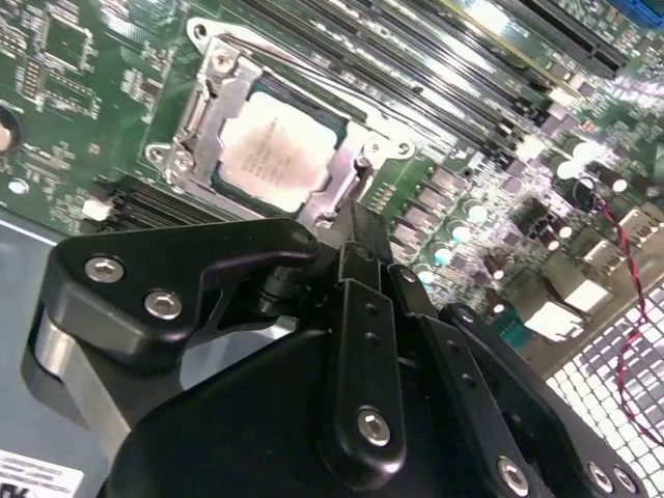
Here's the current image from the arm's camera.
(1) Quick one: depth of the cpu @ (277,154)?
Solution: 18 cm or so.
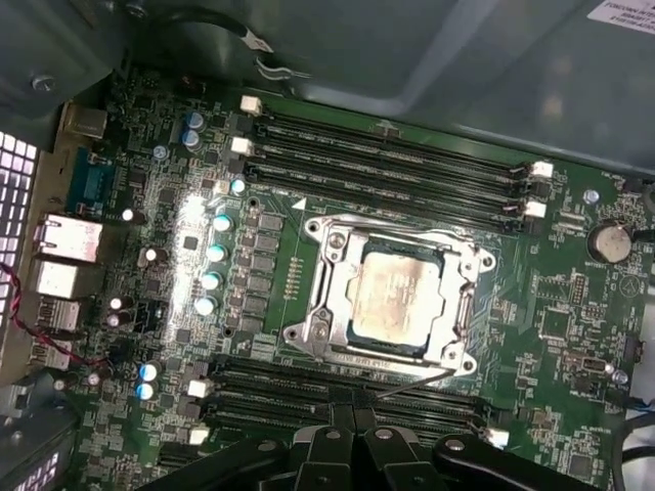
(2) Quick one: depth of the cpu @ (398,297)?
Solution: 21 cm or so.
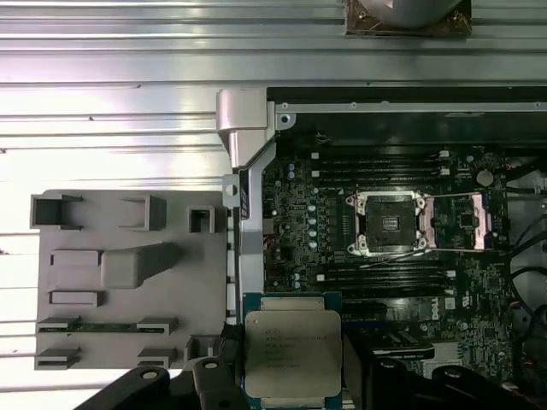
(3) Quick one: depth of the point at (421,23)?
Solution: 41 cm or so.
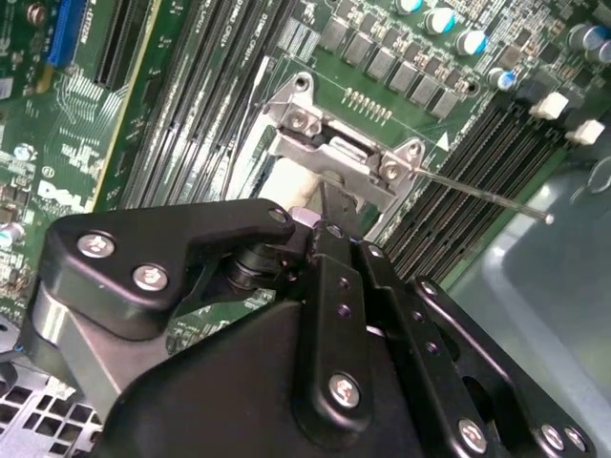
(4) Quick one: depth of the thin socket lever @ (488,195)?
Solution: 18 cm or so.
